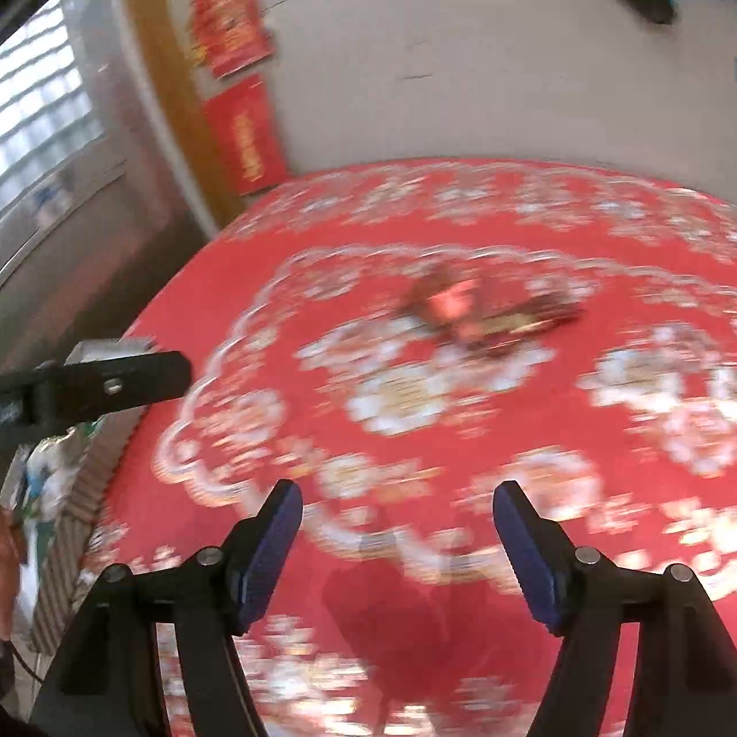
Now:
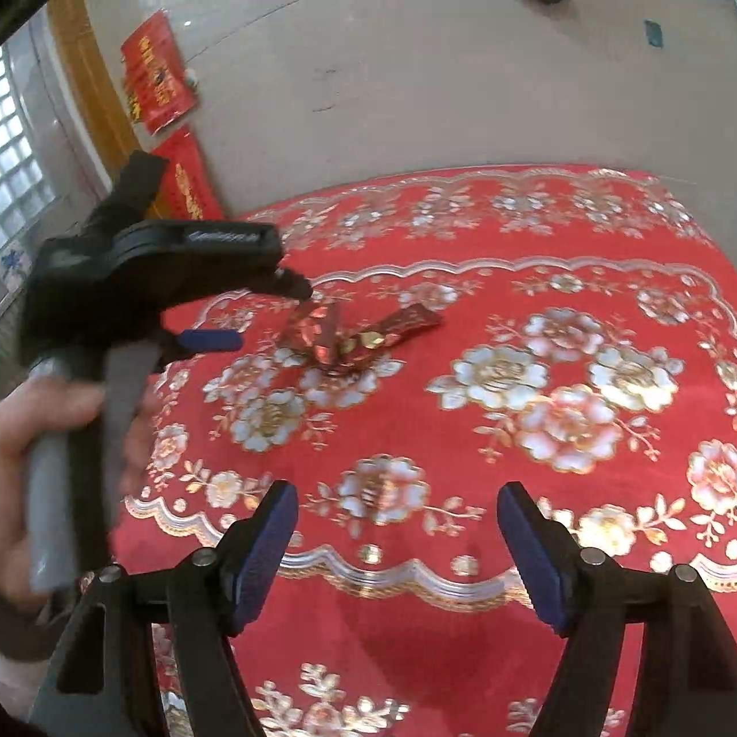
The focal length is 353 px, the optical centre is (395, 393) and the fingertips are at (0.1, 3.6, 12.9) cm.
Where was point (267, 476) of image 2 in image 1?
[413, 463]
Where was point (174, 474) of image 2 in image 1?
[267, 452]
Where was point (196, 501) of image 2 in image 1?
[308, 487]
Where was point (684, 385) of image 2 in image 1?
out of view
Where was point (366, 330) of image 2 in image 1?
[508, 313]
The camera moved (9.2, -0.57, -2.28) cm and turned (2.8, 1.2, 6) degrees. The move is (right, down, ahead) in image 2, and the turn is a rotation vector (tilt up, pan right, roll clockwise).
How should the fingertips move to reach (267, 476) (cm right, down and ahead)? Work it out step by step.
Same point in image 1: (413, 463)
Lens distortion: small
Without the rotation = (413, 463) rotated by (-2.8, -1.2, -6) degrees = (414, 479)
Shift in x = 414 - 267 = 147 px
Pixels from centre = 414 - 395 = 19 px
Depth = (focal length * move right - pixels from centre * move ahead) / shift = (353 * 9.2 - 19 * (-2.28)) / 147 = (3247.6 - (-43.32)) / 147 = 3290.92 / 147 = 22.4 cm
Right of the camera: about -8.7 cm
Down from the camera: about 5.6 cm
From the fingertips = (right, down, depth) - fingertips = (-8.7, 5.6, 22.4) - (0.1, 3.6, 12.9) = (-8.8, 2.0, 9.5) cm
Would the fingertips close on that exact spot? no
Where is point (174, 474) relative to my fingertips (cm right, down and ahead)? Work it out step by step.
Same point in image 1: (267, 452)
Lens distortion: too large to triangulate
Estimated depth: about 23.4 cm
Right of the camera: about -17.5 cm
Down from the camera: about 6.4 cm
From the fingertips = (right, down, depth) - fingertips = (-17.5, 6.4, 23.4) - (0.1, 3.6, 12.9) = (-17.6, 2.8, 10.5) cm
Would the fingertips close on that exact spot? no
